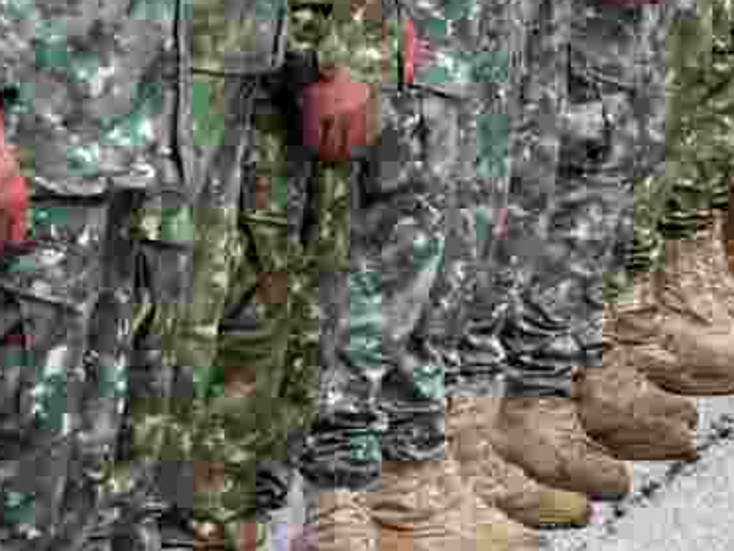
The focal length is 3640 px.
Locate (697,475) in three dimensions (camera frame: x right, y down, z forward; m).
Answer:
(0.65, 0.39, 7.18)

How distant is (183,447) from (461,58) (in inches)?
41.7

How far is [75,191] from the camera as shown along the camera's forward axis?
4.69m

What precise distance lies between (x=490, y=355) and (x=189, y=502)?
4.40ft

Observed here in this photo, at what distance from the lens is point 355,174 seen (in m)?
5.75

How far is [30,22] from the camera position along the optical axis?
4718 mm

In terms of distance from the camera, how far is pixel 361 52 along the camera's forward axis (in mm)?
5511

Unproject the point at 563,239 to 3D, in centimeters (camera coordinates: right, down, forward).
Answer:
(38, -7, 702)

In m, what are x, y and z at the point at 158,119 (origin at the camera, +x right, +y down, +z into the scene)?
(-0.27, -0.21, 4.79)

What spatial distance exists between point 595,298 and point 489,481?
593 mm

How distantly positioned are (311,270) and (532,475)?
56.2 inches

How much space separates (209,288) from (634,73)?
2.09 metres

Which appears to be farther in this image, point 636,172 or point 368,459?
point 636,172

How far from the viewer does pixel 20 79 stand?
4696mm

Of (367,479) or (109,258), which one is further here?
(367,479)

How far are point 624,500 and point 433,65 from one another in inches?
52.0

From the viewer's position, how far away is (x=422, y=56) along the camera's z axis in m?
5.92

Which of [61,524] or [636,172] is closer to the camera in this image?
[61,524]

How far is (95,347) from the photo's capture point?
4862mm

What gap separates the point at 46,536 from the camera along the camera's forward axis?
15.6 feet

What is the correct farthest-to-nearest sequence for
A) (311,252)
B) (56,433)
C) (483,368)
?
(483,368) > (311,252) > (56,433)

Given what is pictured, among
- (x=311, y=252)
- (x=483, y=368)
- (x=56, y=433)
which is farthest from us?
(x=483, y=368)

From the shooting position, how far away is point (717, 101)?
8.07m
